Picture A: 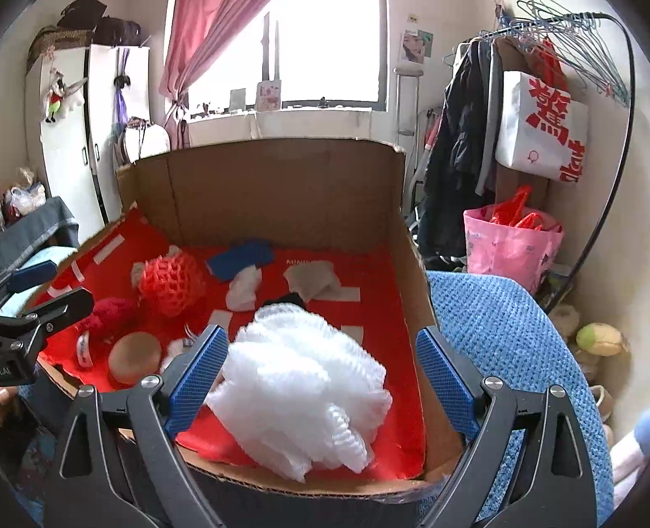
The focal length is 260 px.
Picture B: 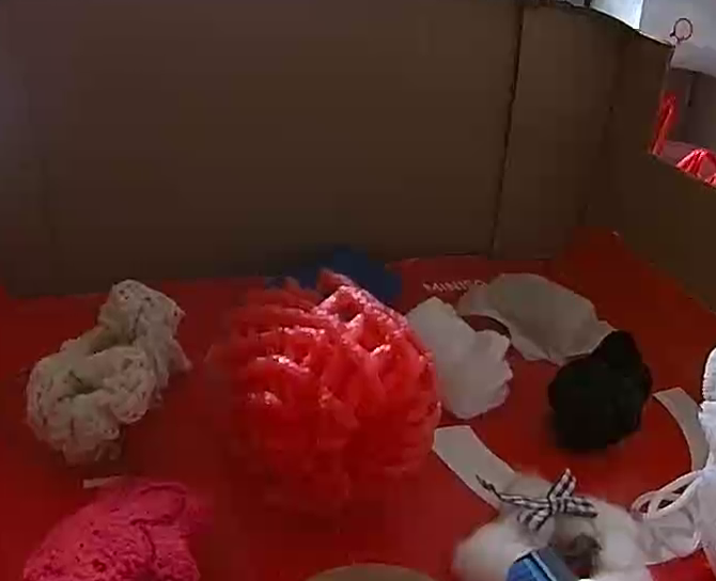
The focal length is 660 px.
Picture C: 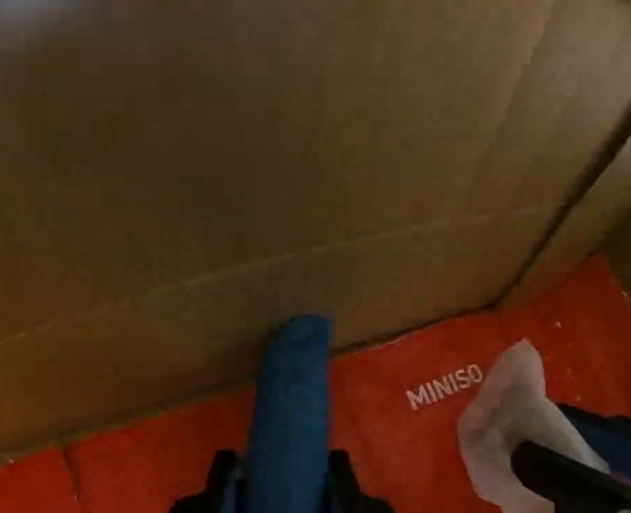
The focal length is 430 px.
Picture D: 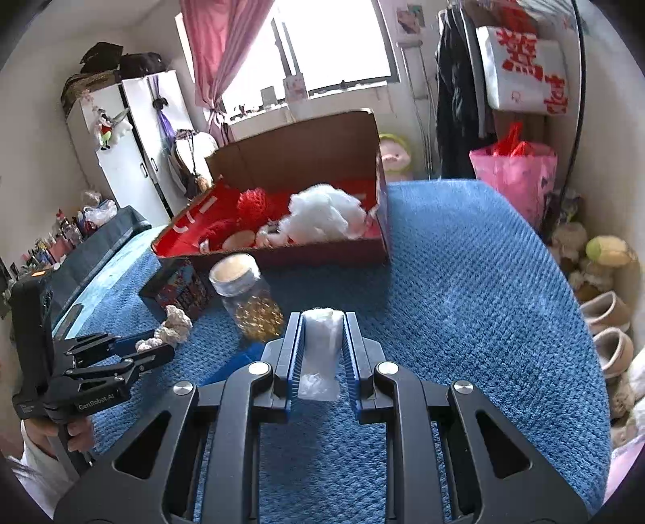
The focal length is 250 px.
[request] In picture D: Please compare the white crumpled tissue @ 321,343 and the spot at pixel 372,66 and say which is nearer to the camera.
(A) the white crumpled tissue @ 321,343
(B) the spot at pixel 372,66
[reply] A
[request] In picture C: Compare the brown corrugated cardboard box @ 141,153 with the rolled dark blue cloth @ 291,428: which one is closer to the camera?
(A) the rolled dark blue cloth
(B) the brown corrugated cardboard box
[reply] B
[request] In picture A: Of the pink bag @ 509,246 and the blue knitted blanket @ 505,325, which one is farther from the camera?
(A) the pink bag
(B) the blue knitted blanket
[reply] A
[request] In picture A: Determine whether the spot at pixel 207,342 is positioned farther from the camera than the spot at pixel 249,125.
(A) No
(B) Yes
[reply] A
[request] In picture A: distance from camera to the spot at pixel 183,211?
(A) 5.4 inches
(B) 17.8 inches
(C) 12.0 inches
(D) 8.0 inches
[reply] C
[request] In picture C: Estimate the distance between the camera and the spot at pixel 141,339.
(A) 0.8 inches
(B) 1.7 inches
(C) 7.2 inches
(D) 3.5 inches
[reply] D
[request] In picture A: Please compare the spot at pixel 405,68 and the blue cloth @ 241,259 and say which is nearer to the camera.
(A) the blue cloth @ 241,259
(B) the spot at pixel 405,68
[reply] A
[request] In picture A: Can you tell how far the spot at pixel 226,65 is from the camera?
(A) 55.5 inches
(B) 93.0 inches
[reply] A
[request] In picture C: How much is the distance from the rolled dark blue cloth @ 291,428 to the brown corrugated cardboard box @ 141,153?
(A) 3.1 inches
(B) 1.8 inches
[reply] A
